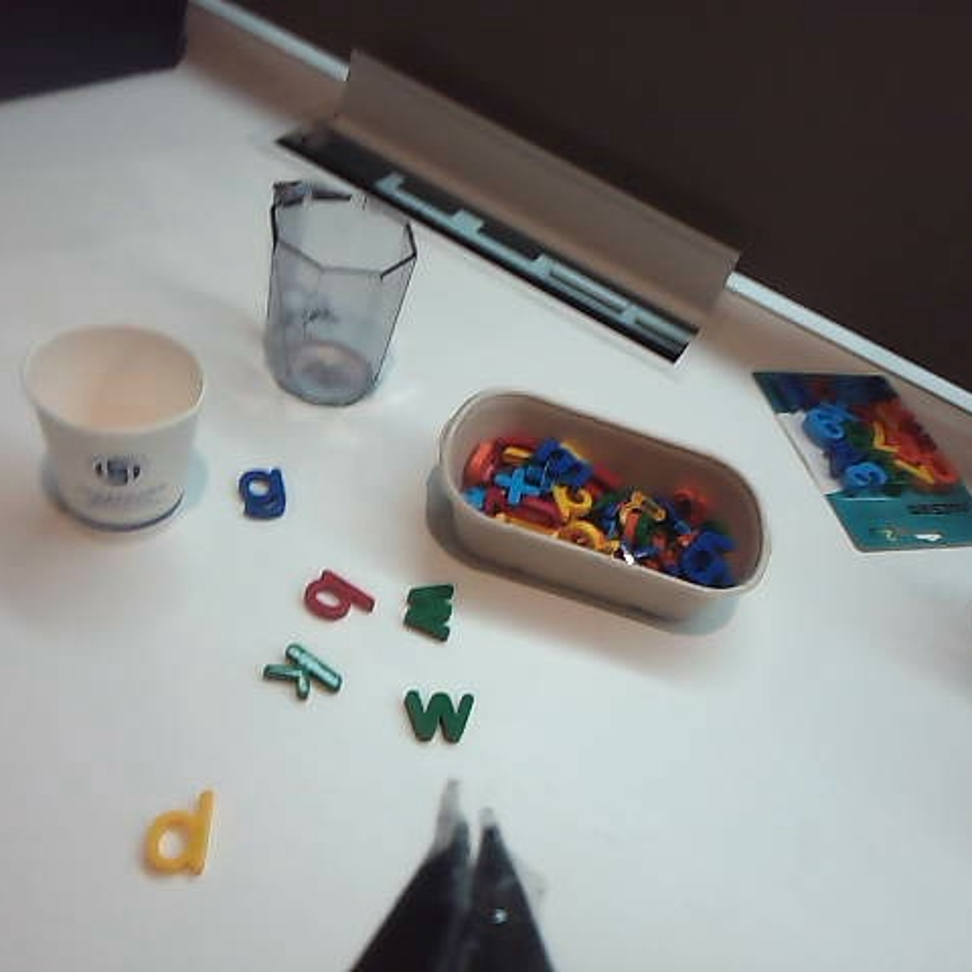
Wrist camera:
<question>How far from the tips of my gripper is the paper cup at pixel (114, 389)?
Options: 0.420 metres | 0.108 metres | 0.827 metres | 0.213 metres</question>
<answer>0.420 metres</answer>
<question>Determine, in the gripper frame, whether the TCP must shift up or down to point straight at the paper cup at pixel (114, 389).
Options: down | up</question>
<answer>down</answer>
